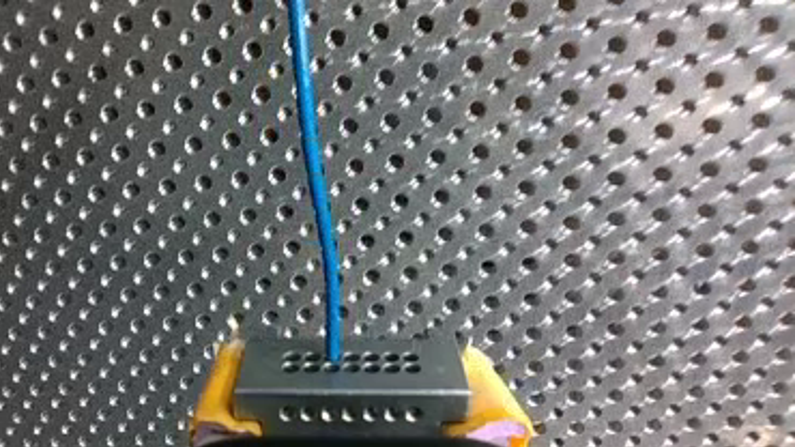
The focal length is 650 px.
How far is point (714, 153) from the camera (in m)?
0.291
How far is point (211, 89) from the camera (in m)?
0.313
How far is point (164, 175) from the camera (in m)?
0.335
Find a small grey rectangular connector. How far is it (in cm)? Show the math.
Pixel: (392, 392)
Endpoints: (235, 386), (467, 386)
Size in pixels = 467 − 235 = 232 px
Actual size ≈ 4.2 cm
Distance = focal length × actual size ÷ size in pixels = 650 × 4.2 ÷ 232 = 11.8 cm
